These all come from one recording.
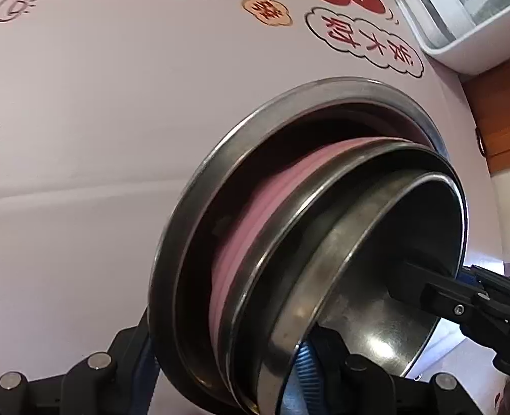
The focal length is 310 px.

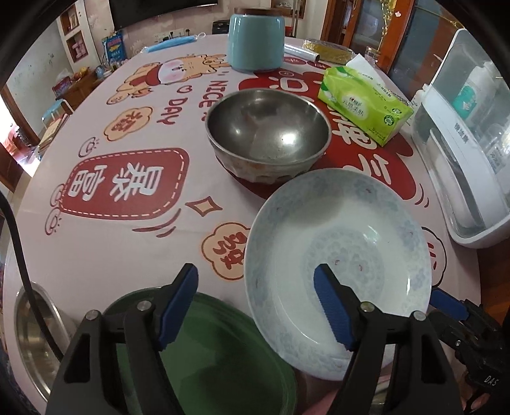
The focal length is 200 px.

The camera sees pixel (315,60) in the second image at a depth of 34.1 centimeters.
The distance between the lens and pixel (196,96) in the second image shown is 25.8 centimeters.
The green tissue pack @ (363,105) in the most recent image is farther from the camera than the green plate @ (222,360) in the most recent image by 8.6 centimeters.
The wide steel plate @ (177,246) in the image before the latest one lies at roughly 8.4 centimeters from the camera.
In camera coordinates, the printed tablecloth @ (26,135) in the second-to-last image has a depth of 17.4 centimeters.
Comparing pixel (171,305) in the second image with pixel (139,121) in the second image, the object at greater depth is pixel (139,121) in the second image.
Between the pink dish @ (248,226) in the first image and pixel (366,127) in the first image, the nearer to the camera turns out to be the pink dish @ (248,226) in the first image.
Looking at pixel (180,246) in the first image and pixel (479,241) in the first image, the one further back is pixel (479,241) in the first image.
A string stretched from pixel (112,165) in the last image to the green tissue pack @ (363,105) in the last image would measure 33.6 centimeters.
